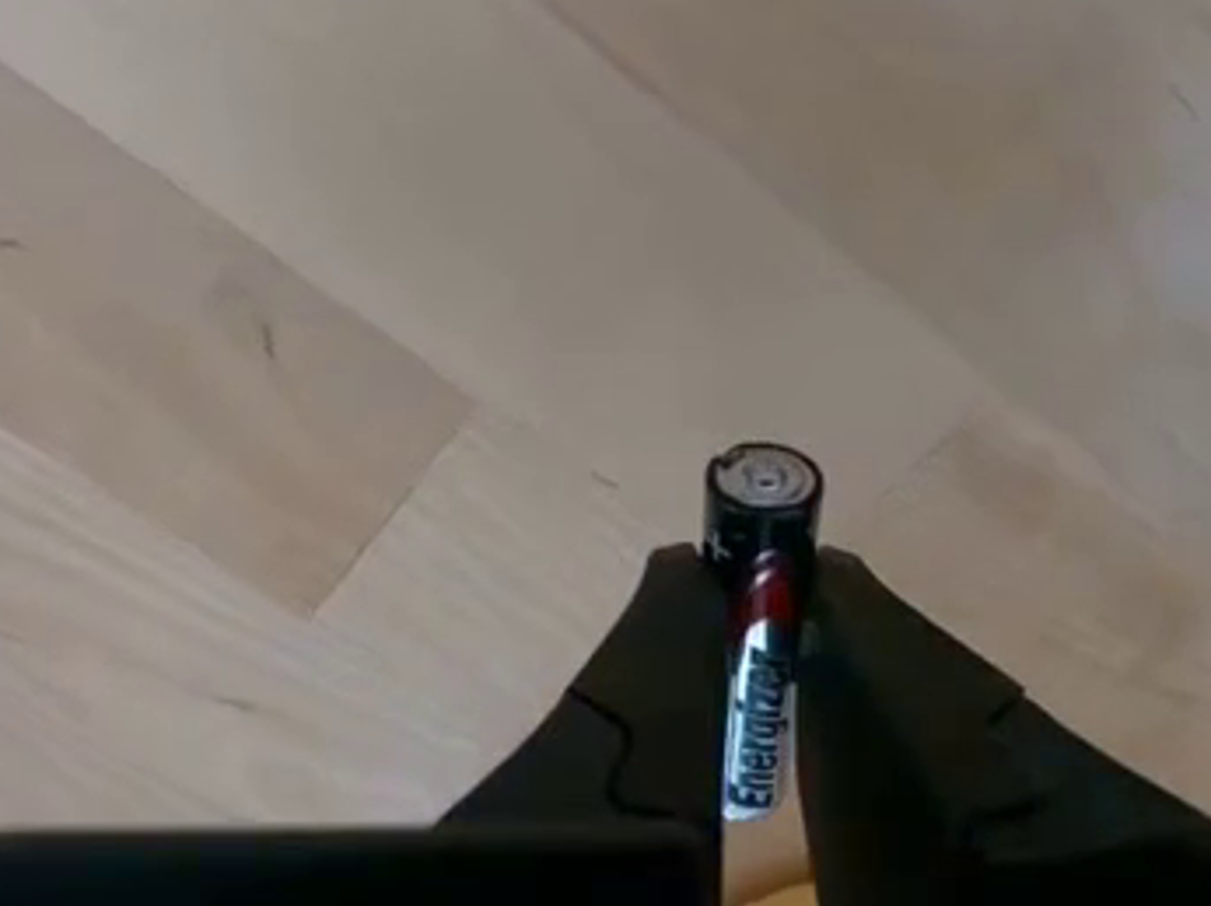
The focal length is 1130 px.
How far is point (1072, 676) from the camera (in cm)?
17.0
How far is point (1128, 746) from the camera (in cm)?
17.5
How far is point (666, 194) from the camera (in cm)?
14.0
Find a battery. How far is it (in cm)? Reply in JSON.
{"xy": [761, 480], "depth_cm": 9.7}
